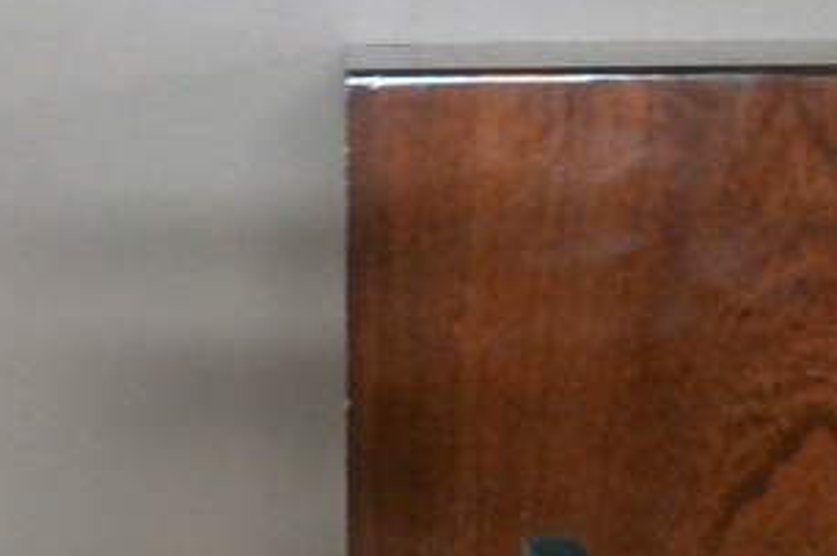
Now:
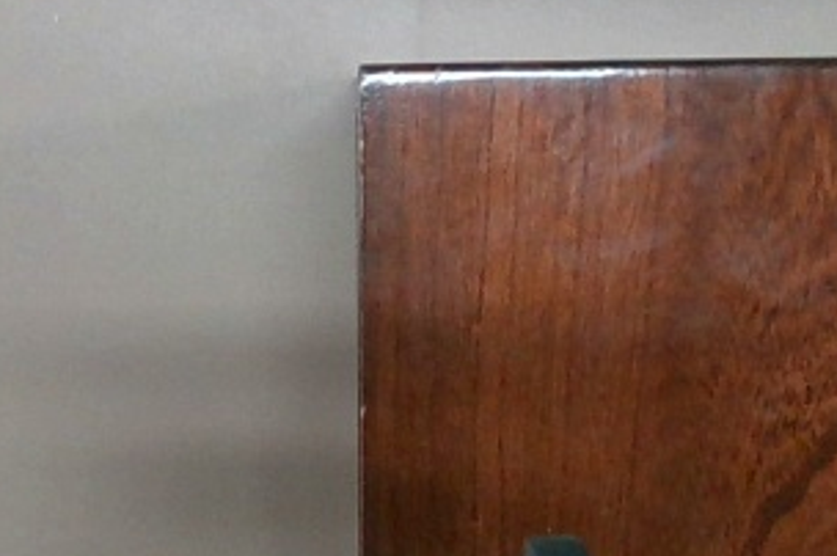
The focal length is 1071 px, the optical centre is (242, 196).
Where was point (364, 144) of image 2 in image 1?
[350, 149]
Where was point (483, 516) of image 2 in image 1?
[461, 501]
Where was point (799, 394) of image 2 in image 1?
[767, 390]
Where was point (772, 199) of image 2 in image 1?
[748, 204]
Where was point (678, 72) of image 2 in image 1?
[660, 79]
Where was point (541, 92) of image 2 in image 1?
[523, 98]
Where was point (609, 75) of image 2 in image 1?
[592, 82]
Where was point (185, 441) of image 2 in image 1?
[181, 399]
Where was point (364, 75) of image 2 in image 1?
[350, 75]
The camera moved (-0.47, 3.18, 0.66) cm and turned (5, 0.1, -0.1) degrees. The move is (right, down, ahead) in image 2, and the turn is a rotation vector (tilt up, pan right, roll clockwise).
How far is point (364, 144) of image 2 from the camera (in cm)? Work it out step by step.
In image 1: (350, 149)
Lens distortion: small
With the camera's turn undone = (350, 149) rotated by (-5, -0.1, 0.1) degrees = (348, 243)
Disparity in y = 243 - 144 = 99 px
Pixels from centre = 243 - 196 = 47 px
Depth = (focal length × move down - pixels from centre × move ahead) / disparity = (1071 × 3.18 - 47 × 0.66) / 99 = (3405.78 - 31.02) / 99 = 3374.76 / 99 = 34.1 cm
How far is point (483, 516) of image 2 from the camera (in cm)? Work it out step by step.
In image 1: (461, 501)
Lens distortion: small
With the camera's turn undone = (461, 501) rotated by (-5, -0.1, 0.1) degrees = (465, 605)
Disparity in y = 605 - 516 = 89 px
Pixels from centre = 605 - 196 = 409 px
Depth = (focal length × move down - pixels from centre × move ahead) / disparity = (1071 × 3.18 - 409 × 0.66) / 89 = (3405.78 - 269.94) / 89 = 3135.84 / 89 = 35.2 cm
